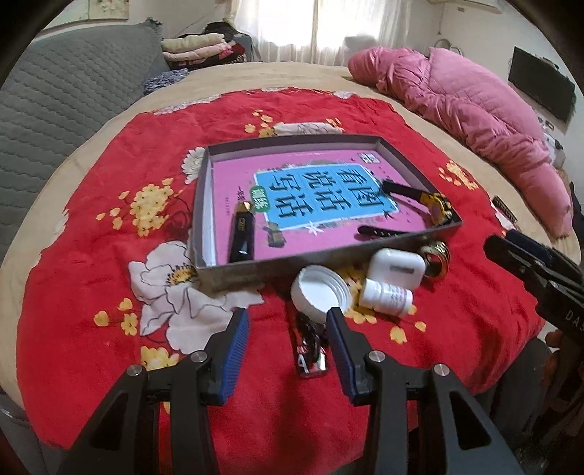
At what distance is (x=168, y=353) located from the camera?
15.1 cm

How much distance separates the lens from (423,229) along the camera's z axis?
244mm

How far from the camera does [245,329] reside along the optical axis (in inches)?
4.38

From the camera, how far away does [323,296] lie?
0.190m

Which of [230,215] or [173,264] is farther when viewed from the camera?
[230,215]

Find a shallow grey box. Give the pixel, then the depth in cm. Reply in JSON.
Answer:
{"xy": [234, 272], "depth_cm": 17.9}

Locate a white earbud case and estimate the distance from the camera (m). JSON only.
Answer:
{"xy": [396, 267], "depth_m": 0.192}

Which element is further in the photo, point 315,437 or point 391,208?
point 391,208

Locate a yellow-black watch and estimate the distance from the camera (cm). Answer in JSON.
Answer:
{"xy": [436, 206], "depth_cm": 23.2}

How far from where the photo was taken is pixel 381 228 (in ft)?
0.716

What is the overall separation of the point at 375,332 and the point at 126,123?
0.809 meters

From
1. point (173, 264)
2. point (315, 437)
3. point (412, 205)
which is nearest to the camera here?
point (315, 437)

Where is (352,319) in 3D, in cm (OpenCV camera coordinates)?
(5.5, 5.5, 18.4)

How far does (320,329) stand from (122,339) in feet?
0.585

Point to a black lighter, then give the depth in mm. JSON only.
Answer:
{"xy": [242, 234], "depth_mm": 201}

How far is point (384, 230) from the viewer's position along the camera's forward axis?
0.217 metres

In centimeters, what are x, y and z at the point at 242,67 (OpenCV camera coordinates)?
(-30.2, -120.6, 103.2)

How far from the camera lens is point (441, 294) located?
0.200m

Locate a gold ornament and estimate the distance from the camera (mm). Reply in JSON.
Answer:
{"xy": [434, 259], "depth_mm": 203}

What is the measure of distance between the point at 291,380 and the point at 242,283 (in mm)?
93

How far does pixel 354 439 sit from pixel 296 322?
0.358 feet

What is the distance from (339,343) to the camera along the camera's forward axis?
0.090 m

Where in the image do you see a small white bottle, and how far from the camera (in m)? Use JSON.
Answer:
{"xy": [385, 297], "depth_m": 0.179}
